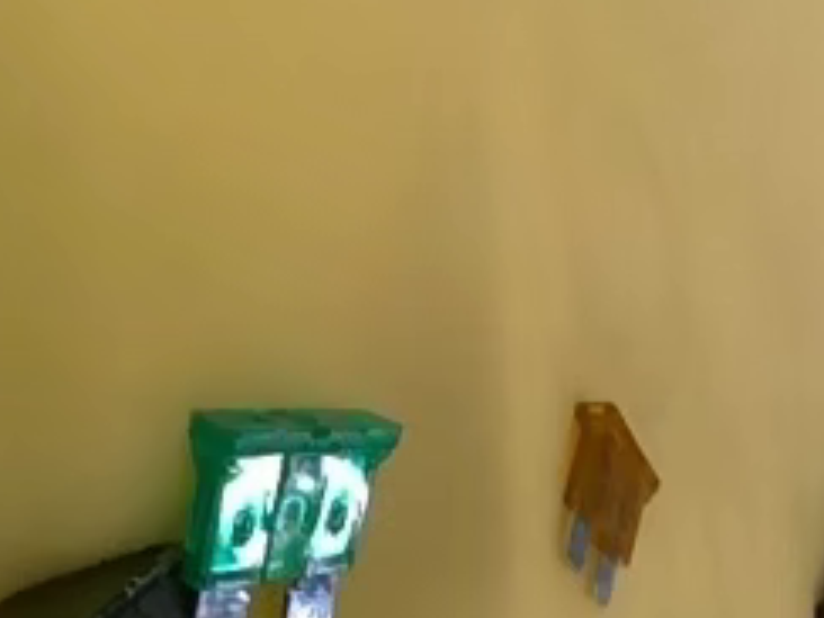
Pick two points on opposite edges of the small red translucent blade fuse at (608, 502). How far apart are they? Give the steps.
Physical span ≈ 2.3 cm
Endpoints: (597, 595), (620, 414)
Span in the image = √((620 - 597)² + (595 - 414)²) = 182 px
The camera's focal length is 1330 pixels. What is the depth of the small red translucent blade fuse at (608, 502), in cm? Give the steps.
Depth = focal length × physical span / span in the image = 1330 × 2.3 / 182 = 16.8 cm
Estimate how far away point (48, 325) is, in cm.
8.9
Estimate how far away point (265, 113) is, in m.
0.111
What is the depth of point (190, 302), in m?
0.102
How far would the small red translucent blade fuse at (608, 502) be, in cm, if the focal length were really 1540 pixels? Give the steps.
Depth = focal length × physical span / span in the image = 1540 × 2.3 / 182 = 19.5 cm
